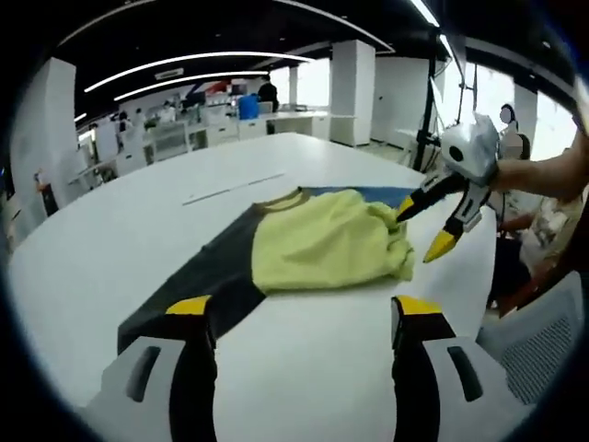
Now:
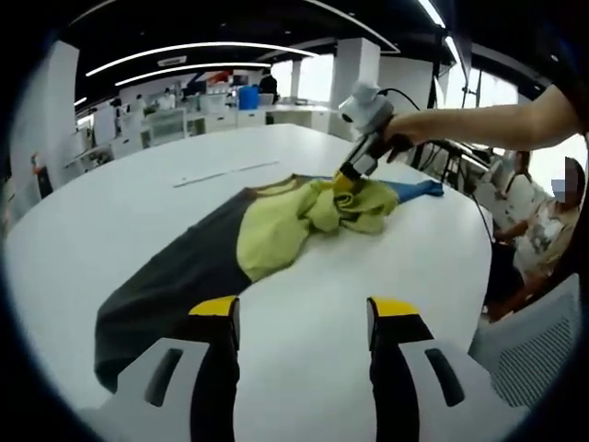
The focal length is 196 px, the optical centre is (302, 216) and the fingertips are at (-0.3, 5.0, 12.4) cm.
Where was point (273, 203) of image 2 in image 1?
[283, 217]
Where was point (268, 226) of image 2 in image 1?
[280, 242]
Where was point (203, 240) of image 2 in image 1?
[218, 259]
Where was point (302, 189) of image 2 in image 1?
[310, 201]
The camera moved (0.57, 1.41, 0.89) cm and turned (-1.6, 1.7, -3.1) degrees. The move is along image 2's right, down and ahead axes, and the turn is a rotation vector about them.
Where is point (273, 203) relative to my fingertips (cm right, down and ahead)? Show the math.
Same point in image 1: (283, 217)
Lens distortion: small
Corrected for the turn = (283, 217) rotated by (1.6, -1.7, 3.1) degrees = (277, 210)
Parallax in y = 210 - 203 = 7 px, too small to triangulate
Estimated depth ≈ 33.6 cm
Right of the camera ≈ -5.0 cm
Down from the camera ≈ -2.4 cm
From the fingertips = (right, down, depth) - fingertips = (-5.0, -2.4, 33.6) - (-0.3, 5.0, 12.4) = (-4.7, -7.4, 21.2) cm
Would the fingertips close on that exact spot? no
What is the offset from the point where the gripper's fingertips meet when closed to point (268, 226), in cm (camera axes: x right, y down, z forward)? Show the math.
Same point in image 1: (280, 242)
Lens distortion: small
Corrected for the turn = (280, 242) rotated by (1.6, -1.7, 3.1) degrees = (273, 235)
Parallax in y = 235 - 226 = 9 px, too small to triangulate
Estimated depth ≈ 28.7 cm
Right of the camera = (x - centre x) * depth / focal length = (268 - 302) * 28.7 / 196 = -5.0 cm
Down from the camera = (y - centre y) * depth / focal length = (226 - 216) * 28.7 / 196 = 1.5 cm
From the fingertips = (right, down, depth) - fingertips = (-5.0, 1.5, 28.7) - (-0.3, 5.0, 12.4) = (-4.7, -3.5, 16.3) cm
Would the fingertips close on that exact spot? no
